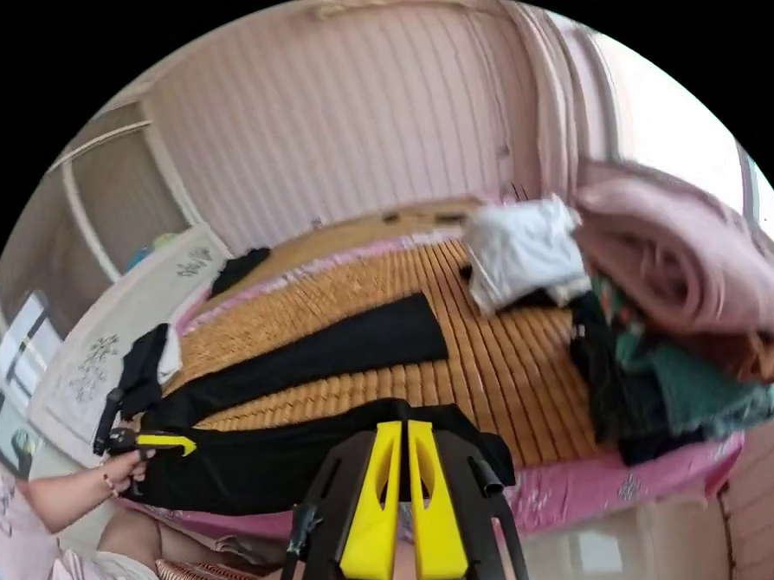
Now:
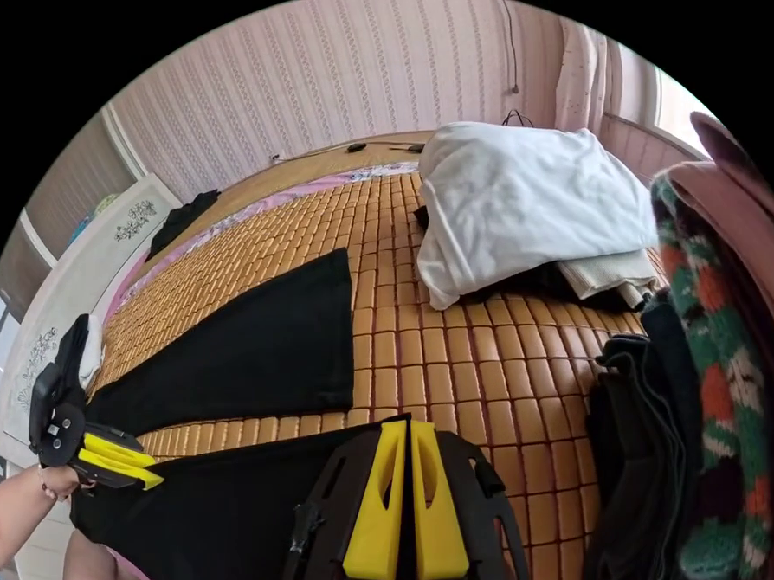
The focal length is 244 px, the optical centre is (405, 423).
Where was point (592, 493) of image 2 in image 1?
[584, 385]
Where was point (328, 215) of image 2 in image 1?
[396, 270]
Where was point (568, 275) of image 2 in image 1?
[550, 294]
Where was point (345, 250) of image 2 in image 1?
[421, 293]
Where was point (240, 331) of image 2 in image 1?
[361, 332]
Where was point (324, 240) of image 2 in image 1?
[401, 286]
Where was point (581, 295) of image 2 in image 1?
[559, 302]
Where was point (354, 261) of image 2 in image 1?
[429, 298]
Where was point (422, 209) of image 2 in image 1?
[467, 265]
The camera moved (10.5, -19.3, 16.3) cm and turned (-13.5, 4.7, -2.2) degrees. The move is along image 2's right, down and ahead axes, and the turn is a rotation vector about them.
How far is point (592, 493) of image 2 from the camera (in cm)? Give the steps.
Same point in image 1: (584, 385)
Lens distortion: too large to triangulate
Estimated depth ≈ 17.4 cm
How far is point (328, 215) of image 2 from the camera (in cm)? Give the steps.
Same point in image 1: (396, 270)
Lens distortion: too large to triangulate
Estimated depth ≈ 38.7 cm
